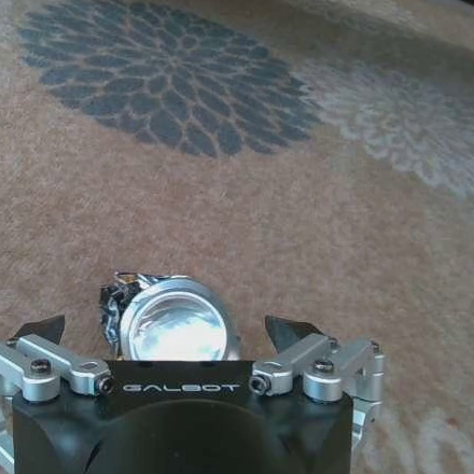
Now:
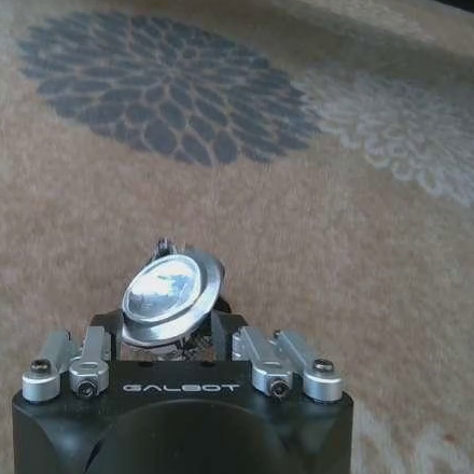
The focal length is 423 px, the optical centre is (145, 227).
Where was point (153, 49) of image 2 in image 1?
[153, 37]
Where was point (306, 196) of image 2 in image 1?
[310, 187]
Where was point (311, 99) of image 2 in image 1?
[311, 89]
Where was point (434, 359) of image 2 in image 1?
[436, 346]
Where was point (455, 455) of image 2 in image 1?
[458, 437]
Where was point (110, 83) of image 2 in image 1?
[112, 72]
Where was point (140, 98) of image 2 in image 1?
[143, 88]
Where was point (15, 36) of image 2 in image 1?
[14, 22]
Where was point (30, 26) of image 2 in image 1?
[29, 12]
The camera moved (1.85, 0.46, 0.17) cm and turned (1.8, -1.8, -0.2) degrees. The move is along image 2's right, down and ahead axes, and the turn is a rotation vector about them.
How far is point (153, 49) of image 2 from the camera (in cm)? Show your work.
Same point in image 1: (153, 37)
Lens distortion: small
With the camera's turn undone = (153, 37) rotated by (-1.8, 1.8, 0.2) degrees = (167, 53)
Disparity in x = 167 − 153 = 14 px
Pixels from centre = 167 − 145 = 22 px
Depth = (focal length × move right − pixels from centre × move ahead) ÷ disparity = (423 × 1.85 − 22 × 0.17) ÷ 14 = (782.55 − 3.74) ÷ 14 = 778.81 ÷ 14 = 55.6 cm
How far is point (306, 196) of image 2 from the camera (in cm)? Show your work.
Same point in image 1: (310, 187)
Lens distortion: small
With the camera's turn undone = (310, 187) rotated by (-1.8, 1.8, 0.2) degrees = (325, 201)
Disparity in x = 325 − 306 = 19 px
Pixels from centre = 325 − 145 = 180 px
Depth = (focal length × move right − pixels from centre × move ahead) ÷ disparity = (423 × 1.85 − 180 × 0.17) ÷ 19 = (782.55 − 30.6) ÷ 19 = 751.95 ÷ 19 = 39.6 cm
